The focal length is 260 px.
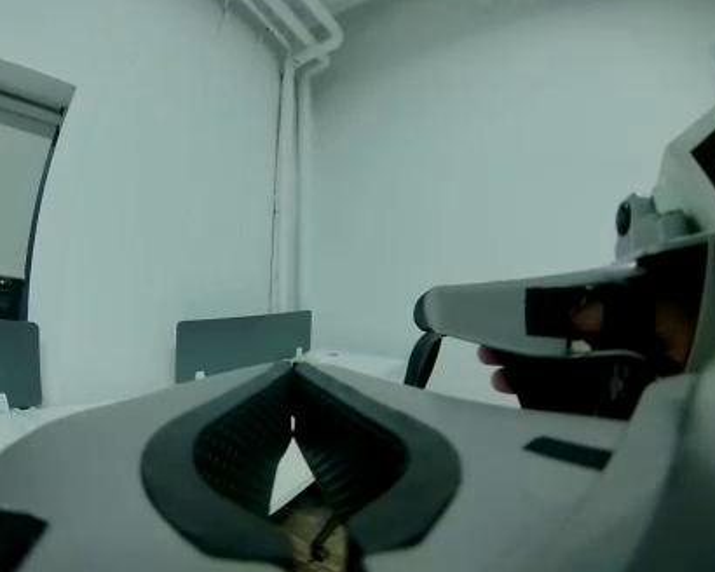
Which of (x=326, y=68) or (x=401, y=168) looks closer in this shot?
(x=401, y=168)

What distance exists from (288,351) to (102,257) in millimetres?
952

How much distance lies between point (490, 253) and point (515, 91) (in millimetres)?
975

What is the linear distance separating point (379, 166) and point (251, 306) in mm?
1111

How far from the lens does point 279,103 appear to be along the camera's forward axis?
1390 millimetres

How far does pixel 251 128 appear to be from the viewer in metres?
1.194

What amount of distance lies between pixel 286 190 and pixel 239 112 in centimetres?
51.4

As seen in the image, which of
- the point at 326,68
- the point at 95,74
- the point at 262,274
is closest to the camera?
the point at 95,74

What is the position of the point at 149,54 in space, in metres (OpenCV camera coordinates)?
(-0.810, -0.935, 0.598)

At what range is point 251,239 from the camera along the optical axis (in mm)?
1238

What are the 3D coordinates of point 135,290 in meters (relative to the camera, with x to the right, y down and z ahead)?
(-0.750, 0.045, 0.711)

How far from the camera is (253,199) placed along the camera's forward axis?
124.0cm

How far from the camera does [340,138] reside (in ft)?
5.330

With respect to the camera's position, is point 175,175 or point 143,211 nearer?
point 143,211

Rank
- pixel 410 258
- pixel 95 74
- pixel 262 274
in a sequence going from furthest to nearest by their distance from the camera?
pixel 410 258 → pixel 262 274 → pixel 95 74

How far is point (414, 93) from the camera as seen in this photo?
1452mm

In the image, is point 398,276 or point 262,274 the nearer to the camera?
point 262,274

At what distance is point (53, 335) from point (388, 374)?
50.08 inches

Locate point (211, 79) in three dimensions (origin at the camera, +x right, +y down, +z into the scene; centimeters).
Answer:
(-67.3, -100.8, 90.9)

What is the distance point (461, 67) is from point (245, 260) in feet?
5.825

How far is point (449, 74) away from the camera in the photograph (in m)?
1.370

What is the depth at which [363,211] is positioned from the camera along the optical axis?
1.570m

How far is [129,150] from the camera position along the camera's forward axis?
62.8cm
